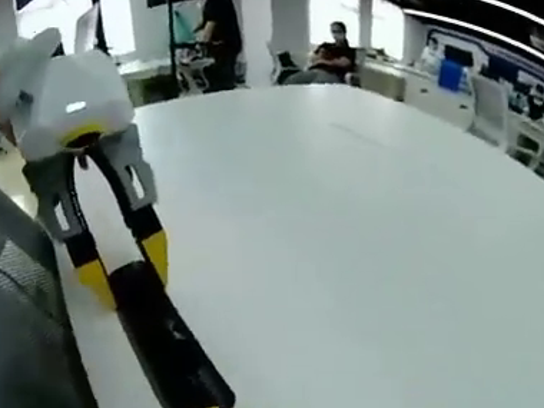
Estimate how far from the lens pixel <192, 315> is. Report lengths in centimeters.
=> Approximately 21 centimeters.
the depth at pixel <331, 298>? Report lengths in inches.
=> It's roughly 9 inches from the lens.
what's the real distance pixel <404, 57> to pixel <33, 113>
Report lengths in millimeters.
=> Roughly 5586 millimeters.
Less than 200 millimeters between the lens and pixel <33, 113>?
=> yep
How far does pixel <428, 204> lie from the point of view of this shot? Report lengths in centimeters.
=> It's roughly 39 centimeters from the lens.
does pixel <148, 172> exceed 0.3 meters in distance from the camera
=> nope
